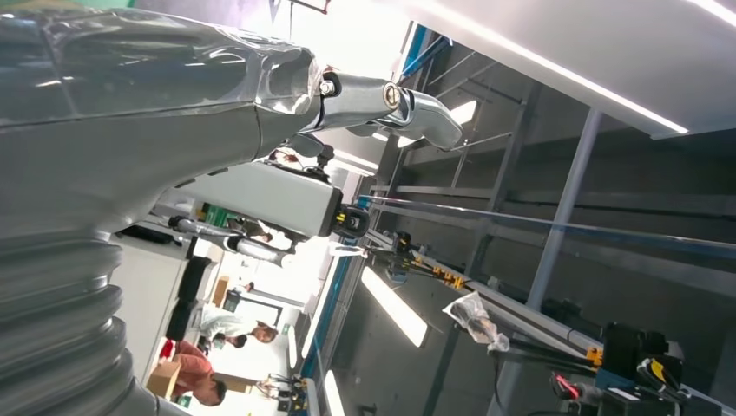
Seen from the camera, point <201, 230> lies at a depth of 157.0 centimeters.
